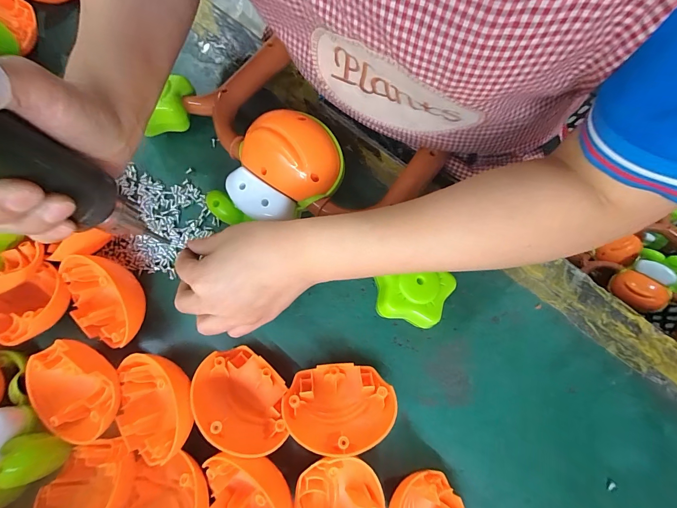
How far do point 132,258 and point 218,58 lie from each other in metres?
0.242

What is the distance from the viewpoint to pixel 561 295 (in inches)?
12.02

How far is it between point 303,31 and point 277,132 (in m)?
0.073

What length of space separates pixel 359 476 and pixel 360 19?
33.6 centimetres

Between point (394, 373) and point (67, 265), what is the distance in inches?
12.35

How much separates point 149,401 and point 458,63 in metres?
0.359

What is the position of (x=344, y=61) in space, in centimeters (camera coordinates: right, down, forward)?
(0.5, -13.8, 22.8)

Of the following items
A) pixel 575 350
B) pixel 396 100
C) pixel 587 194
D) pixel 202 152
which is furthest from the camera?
pixel 202 152

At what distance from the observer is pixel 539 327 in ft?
0.997

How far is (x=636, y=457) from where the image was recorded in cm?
28.2

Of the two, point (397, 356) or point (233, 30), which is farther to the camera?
point (233, 30)

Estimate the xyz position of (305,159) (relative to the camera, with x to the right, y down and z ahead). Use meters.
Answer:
(-0.027, -0.077, 0.261)

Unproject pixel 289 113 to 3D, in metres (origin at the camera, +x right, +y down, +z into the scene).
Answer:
(-0.040, -0.116, 0.263)

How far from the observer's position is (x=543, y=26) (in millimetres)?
133

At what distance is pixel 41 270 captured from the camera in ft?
0.950

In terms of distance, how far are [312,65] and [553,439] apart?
0.384 metres

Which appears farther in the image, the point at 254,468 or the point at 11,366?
the point at 11,366

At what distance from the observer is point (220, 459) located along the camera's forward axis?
0.859ft

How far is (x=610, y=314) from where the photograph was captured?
29.9 cm

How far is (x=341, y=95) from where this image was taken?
0.263 m

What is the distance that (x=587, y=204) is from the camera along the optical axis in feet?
0.596

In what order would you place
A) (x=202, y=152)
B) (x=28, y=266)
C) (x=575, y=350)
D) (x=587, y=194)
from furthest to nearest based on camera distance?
(x=202, y=152) > (x=575, y=350) > (x=28, y=266) > (x=587, y=194)

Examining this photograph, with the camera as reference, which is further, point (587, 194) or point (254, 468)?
point (254, 468)
